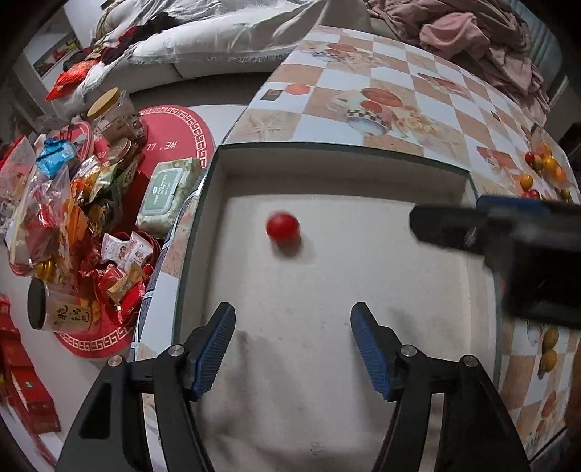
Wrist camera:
Is point (334,295) less than 30 centimetres from the camera?
A. Yes B. No
Answer: A
In this picture, how far from the camera is the red tomato at pixel (282,227)?
A. 14 centimetres B. 9 centimetres C. 34 centimetres D. 22 centimetres
Answer: A
I'd like the distance from the camera to the shallow box at pixel (338,151).
A. 26 centimetres B. 15 centimetres
Answer: B
From the camera, how far is point (294,130)?
A. 28 centimetres B. 19 centimetres C. 14 centimetres D. 40 centimetres
Answer: B
Distance of point (429,203) from the lens?
A. 8 centimetres B. 16 centimetres
Answer: B
